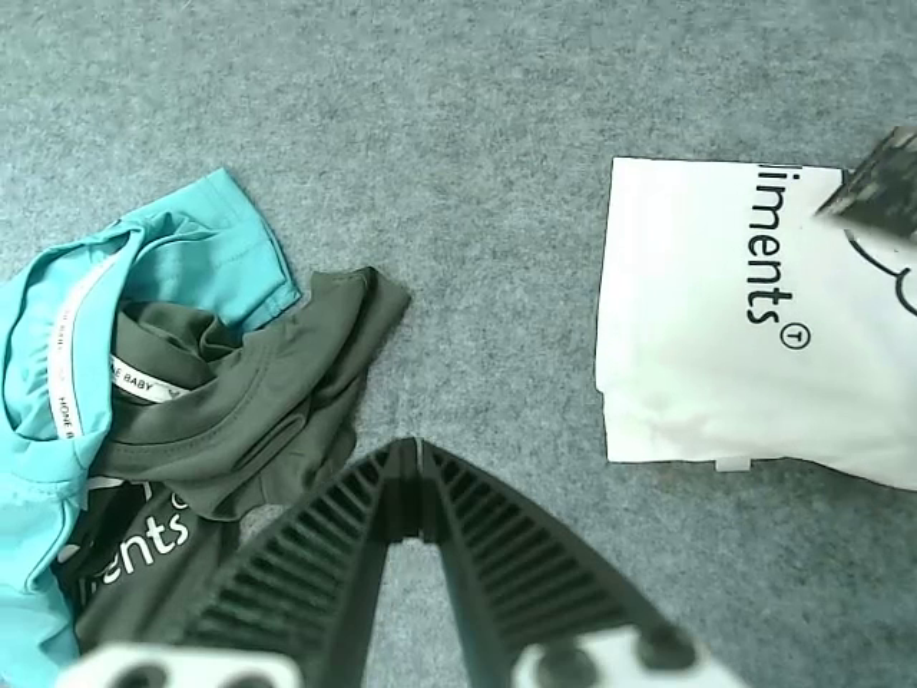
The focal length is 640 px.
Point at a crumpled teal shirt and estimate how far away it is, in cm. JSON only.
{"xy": [88, 316], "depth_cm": 28.9}
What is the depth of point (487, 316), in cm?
31.8
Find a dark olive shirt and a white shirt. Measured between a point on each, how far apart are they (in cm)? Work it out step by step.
Dark olive shirt: at (271, 387), depth ≈ 29.8 cm
White shirt: at (745, 387), depth ≈ 28.3 cm
Difference in the image plane ≈ 21.1 cm
Depth difference = 29.8 - 28.3 = 1.5 cm
Distance = √(difference in the image plane² + depth difference²) = √(21.1² + 1.5²) = 21.2 cm
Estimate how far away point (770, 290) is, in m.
0.292
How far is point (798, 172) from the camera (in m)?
0.302
